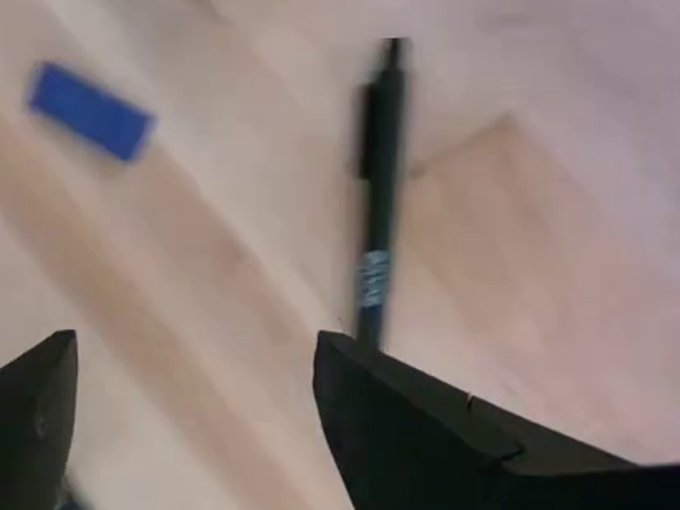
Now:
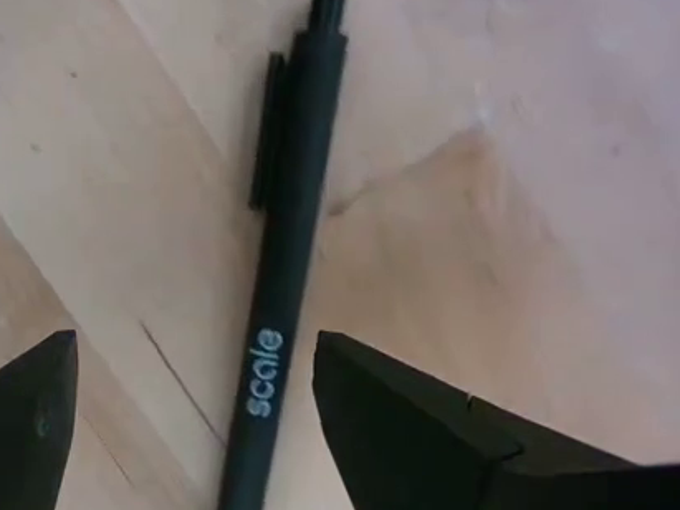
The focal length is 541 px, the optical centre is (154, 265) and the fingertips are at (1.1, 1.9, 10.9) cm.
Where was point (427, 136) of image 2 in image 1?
[473, 120]
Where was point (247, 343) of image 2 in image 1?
[359, 263]
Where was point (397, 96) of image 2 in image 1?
[451, 98]
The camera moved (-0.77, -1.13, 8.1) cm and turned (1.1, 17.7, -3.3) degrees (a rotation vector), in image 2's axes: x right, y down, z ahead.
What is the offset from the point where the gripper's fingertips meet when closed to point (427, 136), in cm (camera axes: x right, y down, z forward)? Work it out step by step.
Same point in image 1: (473, 120)
Lens distortion: small
Corrected for the turn = (473, 120) rotated by (-1.1, -17.7, 3.3) degrees = (283, 159)
Shift in x = 283 - 427 = -144 px
Pixels from centre = 283 - 154 = 129 px
Depth = (focal length * move right - pixels from centre * move ahead) / shift = (541 * (-0.77) - 129 * 8.1) / (-144) = (-416.57 - 1044.9) / (-144) = -1461.47 / (-144) = 10.1 cm
Right of the camera = (x - centre x) * depth / focal length = (427 - 154) * 10.1 / 541 = 5.1 cm
Down from the camera = (y - centre y) * depth / focal length = (136 - 265) * 10.1 / 541 = -2.4 cm
Offset = (right, down, depth) - fingertips = (5.1, -2.4, 10.1) - (1.1, 1.9, 10.9) = (4.0, -4.3, -0.8) cm
Between the fingers? no
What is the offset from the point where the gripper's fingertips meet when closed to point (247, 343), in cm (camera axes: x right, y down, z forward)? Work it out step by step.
Same point in image 1: (359, 263)
Lens distortion: small
Corrected for the turn = (359, 263) rotated by (-1.1, -17.7, 3.3) degrees = (182, 280)
Shift in x = 182 - 247 = -65 px
Pixels from centre = 182 - 154 = 28 px
Depth = (focal length * move right - pixels from centre * move ahead) / shift = (541 * (-0.77) - 28 * 8.1) / (-65) = (-416.57 - 226.8) / (-65) = -643.37 / (-65) = 9.9 cm
Right of the camera = (x - centre x) * depth / focal length = (247 - 154) * 9.9 / 541 = 1.7 cm
Down from the camera = (y - centre y) * depth / focal length = (343 - 265) * 9.9 / 541 = 1.4 cm
Offset = (right, down, depth) - fingertips = (1.7, 1.4, 9.9) - (1.1, 1.9, 10.9) = (0.6, -0.5, -1.0) cm
Between the fingers? yes
